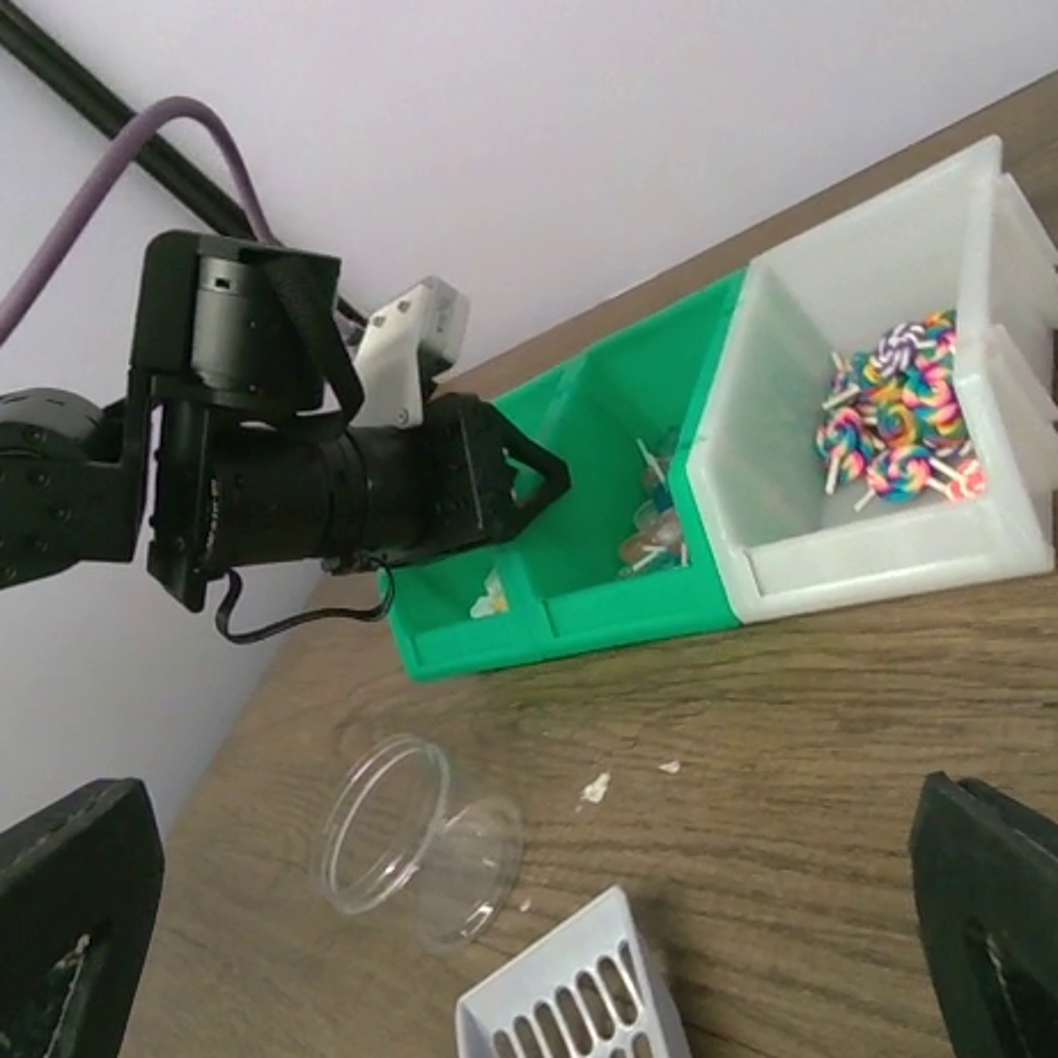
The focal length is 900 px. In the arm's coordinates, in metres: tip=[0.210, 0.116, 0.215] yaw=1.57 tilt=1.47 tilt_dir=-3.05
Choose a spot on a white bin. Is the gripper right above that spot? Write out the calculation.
White bin: pixel (944, 219)
Where the gripper would land: below the picture
Error right in the picture ~ 0.115 m
Error up in the picture ~ 0.332 m
Picture right, in the arm's axes = (cos(yaw), sin(yaw)) = (cos(1.57), sin(1.57)) = (0.001, 1.000)
Picture up, in the arm's axes = (-sin(yaw), cos(yaw)) = (-1.000, 0.001)
Move = error right * picture right + error up * picture up = 0.115 * (0.001, 1.000) + 0.332 * (-1.000, 0.001) = (-0.332, 0.115) m
Goal = tip + move = (0.210, 0.116) + (-0.332, 0.115) = (-0.122, 0.231) m
Length of the move = sqrt((-0.332)**2 + 0.115**2) = 0.351 m
Lined up (within 0.02 m)? 0.351 >= 0.02, so no
